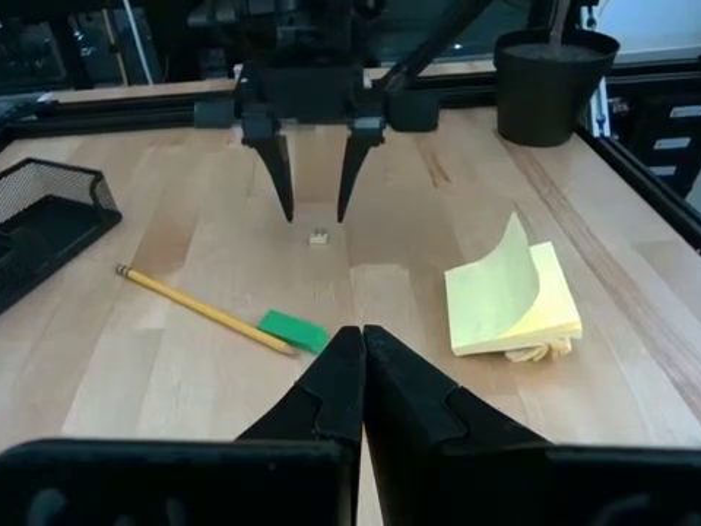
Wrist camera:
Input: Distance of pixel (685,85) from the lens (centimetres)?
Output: Roughly 63.0 cm
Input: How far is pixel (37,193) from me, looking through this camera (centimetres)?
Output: Roughly 46.0 cm
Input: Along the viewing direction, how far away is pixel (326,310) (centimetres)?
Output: Roughly 35.1 cm
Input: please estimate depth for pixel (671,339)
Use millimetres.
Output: Roughly 329 mm
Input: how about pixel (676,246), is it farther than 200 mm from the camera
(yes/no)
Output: Yes
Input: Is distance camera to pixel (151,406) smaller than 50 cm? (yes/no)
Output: Yes
